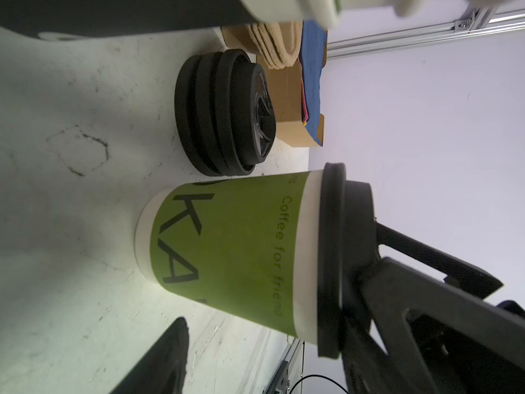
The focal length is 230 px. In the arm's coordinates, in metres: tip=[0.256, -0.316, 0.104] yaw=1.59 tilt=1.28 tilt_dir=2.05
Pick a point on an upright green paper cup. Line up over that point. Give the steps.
Upright green paper cup: pixel (230, 252)
Where the gripper would land: (269, 330)
Offset right in the picture ≈ 0.004 m
Offset up in the picture ≈ 0.028 m
Picture right, in the arm's axes = (cos(yaw), sin(yaw)) = (cos(1.59), sin(1.59)) = (-0.019, 1.000)
Picture up, in the arm's axes = (-sin(yaw), cos(yaw)) = (-1.000, -0.019)
Move = offset right · picture right + offset up · picture up = 0.004 · (-0.019, 1.000) + 0.028 · (-1.000, -0.019) = (-0.028, 0.003) m
Goal = tip + move = (0.256, -0.316) + (-0.028, 0.003) = (0.228, -0.313) m
Distance to move = √((-0.028)² + 0.003²) = 0.028 m
Lined up before the move (within 0.02 m)? 0.028 ≥ 0.02, so no
